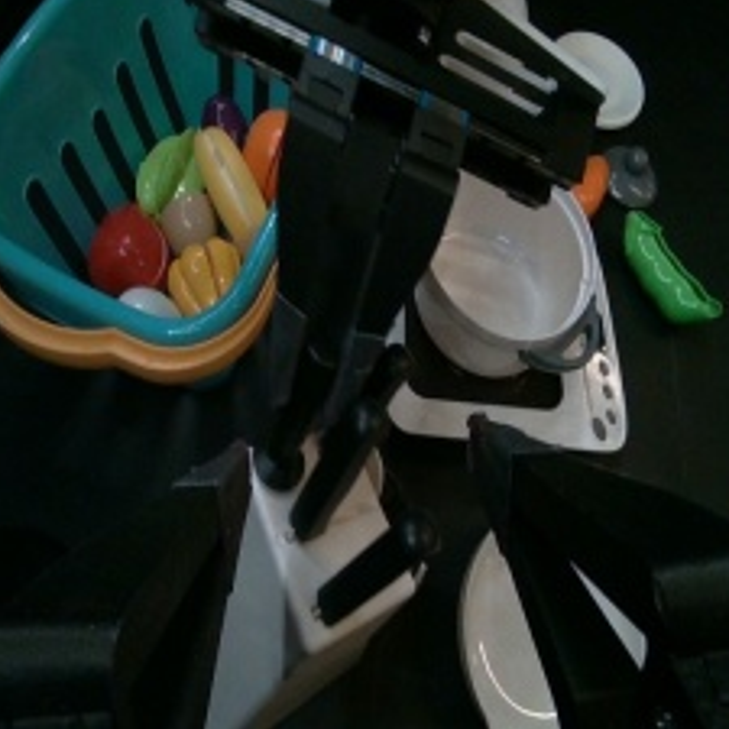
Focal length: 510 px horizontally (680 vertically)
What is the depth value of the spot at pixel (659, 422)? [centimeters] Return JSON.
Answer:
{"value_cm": 44.0}
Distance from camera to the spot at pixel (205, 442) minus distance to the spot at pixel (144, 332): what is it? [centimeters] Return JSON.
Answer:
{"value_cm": 7.7}
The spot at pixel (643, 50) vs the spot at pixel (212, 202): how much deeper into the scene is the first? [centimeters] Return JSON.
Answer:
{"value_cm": 22.0}
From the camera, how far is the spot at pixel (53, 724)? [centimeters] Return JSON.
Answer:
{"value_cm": 6.6}
